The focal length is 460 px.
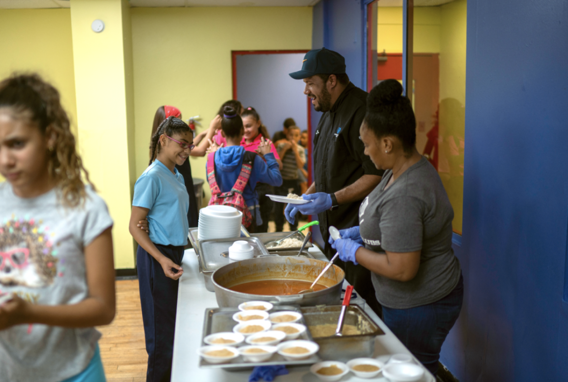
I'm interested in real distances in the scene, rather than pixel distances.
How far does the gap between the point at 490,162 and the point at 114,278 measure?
1675mm

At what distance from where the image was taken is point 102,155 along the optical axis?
4.40 meters

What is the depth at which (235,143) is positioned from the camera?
3113 mm

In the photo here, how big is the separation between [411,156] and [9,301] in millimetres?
1085

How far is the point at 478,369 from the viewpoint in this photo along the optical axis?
2.15 metres

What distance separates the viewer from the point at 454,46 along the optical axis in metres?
2.68

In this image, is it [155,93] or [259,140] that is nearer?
[259,140]

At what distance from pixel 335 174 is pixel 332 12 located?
109 inches

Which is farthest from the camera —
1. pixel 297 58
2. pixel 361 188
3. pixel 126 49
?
pixel 297 58

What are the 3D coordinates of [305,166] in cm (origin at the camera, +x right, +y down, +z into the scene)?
(29, -34, 639)

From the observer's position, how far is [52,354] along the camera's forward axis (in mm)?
934

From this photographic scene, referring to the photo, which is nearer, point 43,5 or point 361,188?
point 361,188

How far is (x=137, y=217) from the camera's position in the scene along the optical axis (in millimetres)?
1855

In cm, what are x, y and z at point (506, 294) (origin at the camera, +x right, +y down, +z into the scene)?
(92, 43, 191)

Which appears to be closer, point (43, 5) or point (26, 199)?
point (26, 199)

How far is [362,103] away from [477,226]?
0.77m

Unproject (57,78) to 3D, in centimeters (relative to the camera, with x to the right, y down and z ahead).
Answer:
(-236, -117, 479)

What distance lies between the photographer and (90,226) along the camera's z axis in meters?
0.91

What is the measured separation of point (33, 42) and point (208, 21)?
1.80 meters

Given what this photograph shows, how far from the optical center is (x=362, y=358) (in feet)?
3.79

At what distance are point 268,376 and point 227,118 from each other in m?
2.20

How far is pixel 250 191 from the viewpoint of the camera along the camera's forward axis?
10.6ft

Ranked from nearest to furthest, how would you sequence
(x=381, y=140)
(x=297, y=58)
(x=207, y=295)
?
1. (x=381, y=140)
2. (x=207, y=295)
3. (x=297, y=58)
